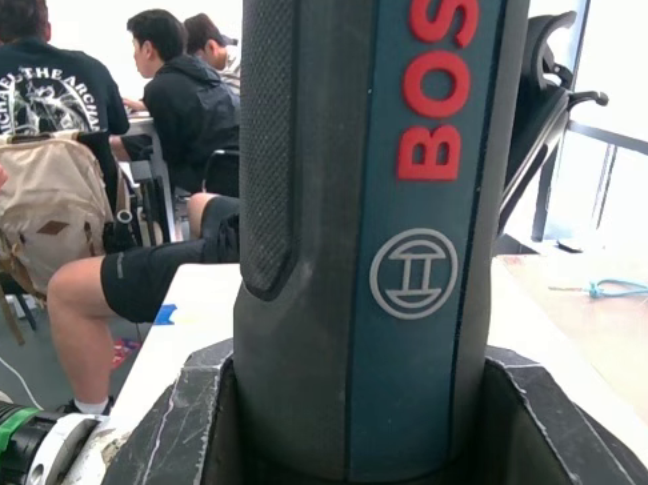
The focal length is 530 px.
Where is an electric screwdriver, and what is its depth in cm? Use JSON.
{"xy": [380, 84], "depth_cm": 5.7}
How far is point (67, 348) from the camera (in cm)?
121.9
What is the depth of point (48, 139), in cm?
121.1
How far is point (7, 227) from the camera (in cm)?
120.0
